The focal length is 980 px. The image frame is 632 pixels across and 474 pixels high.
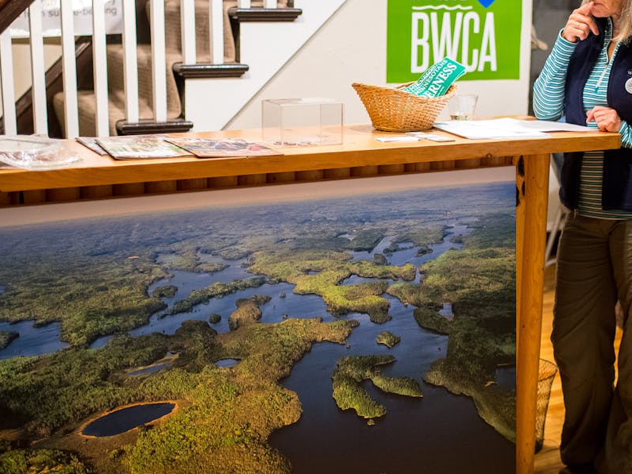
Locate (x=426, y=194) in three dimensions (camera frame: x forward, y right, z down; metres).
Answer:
(2.66, 0.30, -0.11)

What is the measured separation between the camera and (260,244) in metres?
2.46

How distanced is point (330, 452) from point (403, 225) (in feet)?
2.08

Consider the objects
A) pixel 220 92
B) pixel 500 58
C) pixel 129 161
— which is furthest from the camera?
pixel 500 58

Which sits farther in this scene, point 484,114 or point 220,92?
point 484,114

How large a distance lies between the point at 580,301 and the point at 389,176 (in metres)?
0.79

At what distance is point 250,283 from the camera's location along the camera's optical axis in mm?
2463

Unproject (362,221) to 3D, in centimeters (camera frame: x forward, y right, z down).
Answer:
(258, 12, -4)

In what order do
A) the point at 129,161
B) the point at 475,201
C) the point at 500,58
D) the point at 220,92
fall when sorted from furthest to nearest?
the point at 500,58 > the point at 220,92 > the point at 475,201 > the point at 129,161

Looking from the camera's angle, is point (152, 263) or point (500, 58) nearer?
point (152, 263)

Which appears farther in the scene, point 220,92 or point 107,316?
point 220,92

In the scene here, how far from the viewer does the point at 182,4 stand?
13.7ft

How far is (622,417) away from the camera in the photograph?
2.99 m

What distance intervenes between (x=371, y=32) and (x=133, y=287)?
9.31 ft

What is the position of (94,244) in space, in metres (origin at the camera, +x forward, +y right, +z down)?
(2.29, -0.51, 0.02)

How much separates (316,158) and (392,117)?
434 millimetres

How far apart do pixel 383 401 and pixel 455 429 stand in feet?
0.86

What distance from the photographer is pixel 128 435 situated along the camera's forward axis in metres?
2.36

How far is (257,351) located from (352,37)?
2.65m

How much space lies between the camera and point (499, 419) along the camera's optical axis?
2837 mm

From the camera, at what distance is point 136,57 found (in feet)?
15.6

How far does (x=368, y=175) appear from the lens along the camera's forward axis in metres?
2.59

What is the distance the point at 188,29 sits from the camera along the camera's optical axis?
4.23 m
